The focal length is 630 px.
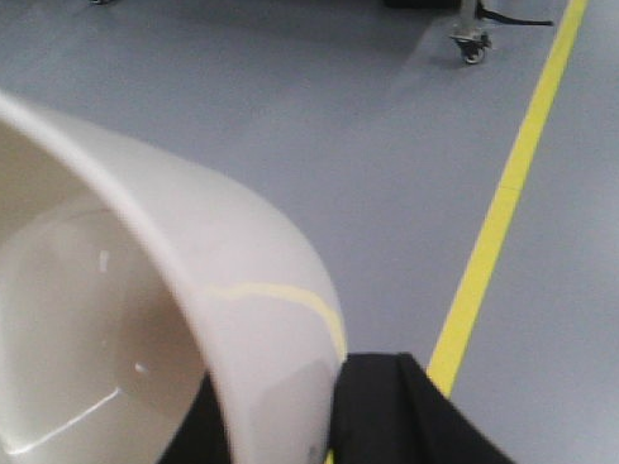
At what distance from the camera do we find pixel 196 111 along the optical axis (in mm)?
1880

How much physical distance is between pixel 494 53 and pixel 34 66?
1507 mm

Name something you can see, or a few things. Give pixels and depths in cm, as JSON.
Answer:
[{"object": "white bin", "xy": [56, 326], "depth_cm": 16.6}]

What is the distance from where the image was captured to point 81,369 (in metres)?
0.17

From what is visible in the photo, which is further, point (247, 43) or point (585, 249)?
point (247, 43)

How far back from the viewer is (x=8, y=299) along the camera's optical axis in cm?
16.4

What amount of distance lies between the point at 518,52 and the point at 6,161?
2.10 meters

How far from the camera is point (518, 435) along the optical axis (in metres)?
1.16

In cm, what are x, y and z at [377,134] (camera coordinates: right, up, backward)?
(19.3, 27.8, -177.2)

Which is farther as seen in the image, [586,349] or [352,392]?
[586,349]

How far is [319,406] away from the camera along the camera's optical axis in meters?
0.10

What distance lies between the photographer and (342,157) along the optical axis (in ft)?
5.61

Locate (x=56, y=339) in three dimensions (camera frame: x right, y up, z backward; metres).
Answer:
(-0.067, -0.029, -0.167)

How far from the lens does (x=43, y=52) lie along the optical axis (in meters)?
2.13

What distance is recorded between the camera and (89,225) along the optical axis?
159 mm

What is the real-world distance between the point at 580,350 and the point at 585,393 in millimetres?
95

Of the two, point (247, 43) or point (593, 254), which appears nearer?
point (593, 254)

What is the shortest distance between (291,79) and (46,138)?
1939 mm
